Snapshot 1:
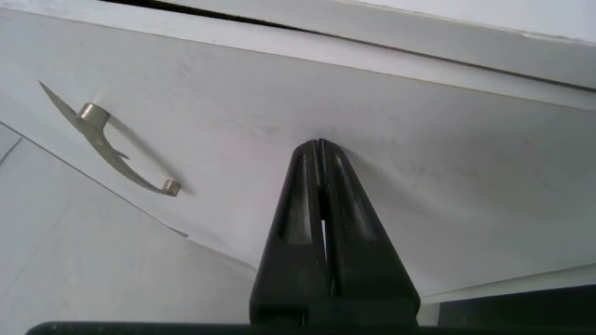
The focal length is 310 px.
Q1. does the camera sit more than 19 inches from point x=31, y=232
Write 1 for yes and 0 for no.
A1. 1

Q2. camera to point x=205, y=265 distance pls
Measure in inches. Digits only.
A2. 31.5

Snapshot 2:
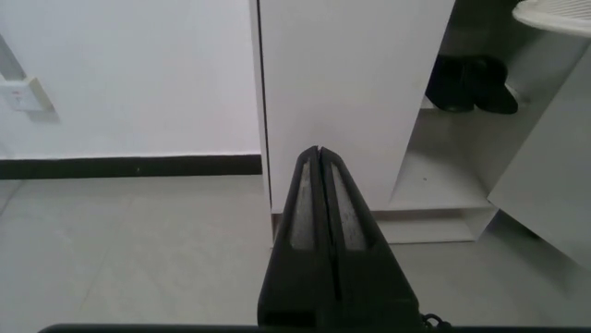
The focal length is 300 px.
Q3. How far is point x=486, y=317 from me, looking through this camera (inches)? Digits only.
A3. 22.9

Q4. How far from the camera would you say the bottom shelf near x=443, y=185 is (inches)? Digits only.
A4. 25.4

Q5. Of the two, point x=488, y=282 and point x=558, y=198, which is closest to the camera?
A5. point x=558, y=198

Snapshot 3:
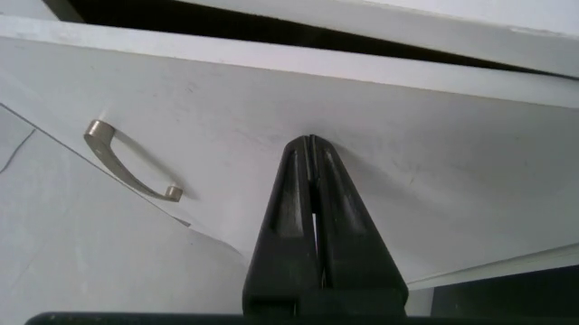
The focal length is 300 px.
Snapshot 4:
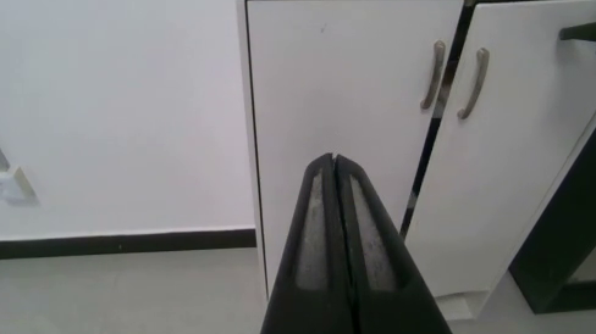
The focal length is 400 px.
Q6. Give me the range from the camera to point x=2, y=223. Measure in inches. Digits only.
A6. 36.9

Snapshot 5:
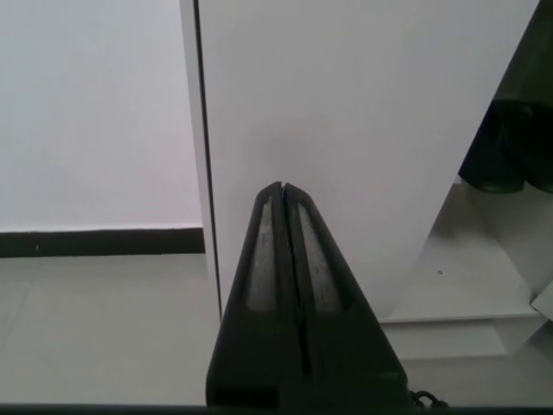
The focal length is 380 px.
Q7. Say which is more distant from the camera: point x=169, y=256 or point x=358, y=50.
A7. point x=169, y=256

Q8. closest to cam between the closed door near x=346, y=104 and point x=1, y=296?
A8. closed door near x=346, y=104

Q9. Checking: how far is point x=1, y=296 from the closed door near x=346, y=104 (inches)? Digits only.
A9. 27.5

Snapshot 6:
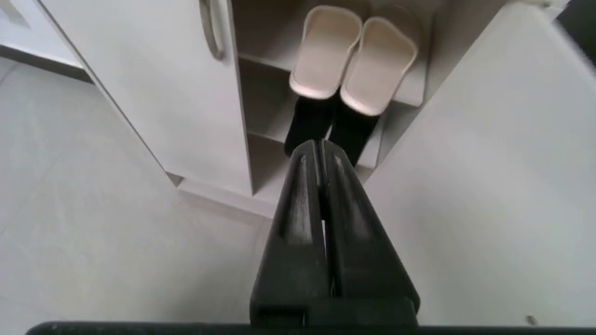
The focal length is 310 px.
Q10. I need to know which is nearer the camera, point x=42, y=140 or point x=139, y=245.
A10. point x=139, y=245

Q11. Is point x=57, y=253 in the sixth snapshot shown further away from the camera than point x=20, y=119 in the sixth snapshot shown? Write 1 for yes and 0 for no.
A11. 0

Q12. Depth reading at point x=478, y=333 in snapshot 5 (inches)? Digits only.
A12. 25.1

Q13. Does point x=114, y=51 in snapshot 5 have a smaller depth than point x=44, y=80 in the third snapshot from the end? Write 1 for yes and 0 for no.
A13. 1

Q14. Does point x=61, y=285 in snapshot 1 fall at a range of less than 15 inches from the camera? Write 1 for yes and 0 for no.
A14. 0

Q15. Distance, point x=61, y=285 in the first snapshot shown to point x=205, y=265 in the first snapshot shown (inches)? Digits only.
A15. 16.1

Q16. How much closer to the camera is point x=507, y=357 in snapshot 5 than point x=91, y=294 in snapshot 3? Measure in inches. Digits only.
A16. 8.3

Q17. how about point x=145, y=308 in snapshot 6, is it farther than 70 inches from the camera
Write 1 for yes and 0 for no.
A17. 0

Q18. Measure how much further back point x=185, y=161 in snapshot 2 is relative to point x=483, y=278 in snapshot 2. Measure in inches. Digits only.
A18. 6.6

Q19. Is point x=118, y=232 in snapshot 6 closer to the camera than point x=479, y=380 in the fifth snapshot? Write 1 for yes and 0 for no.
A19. 0

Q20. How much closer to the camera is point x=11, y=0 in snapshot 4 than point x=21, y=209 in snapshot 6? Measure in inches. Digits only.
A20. 10.3

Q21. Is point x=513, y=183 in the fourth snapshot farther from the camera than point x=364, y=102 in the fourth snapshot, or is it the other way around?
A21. point x=513, y=183 in the fourth snapshot

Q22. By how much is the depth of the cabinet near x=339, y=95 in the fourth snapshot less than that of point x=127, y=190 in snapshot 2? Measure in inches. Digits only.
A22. 12.8

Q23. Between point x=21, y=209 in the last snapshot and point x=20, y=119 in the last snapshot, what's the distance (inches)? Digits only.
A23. 13.4

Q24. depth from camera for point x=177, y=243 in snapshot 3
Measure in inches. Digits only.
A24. 35.0

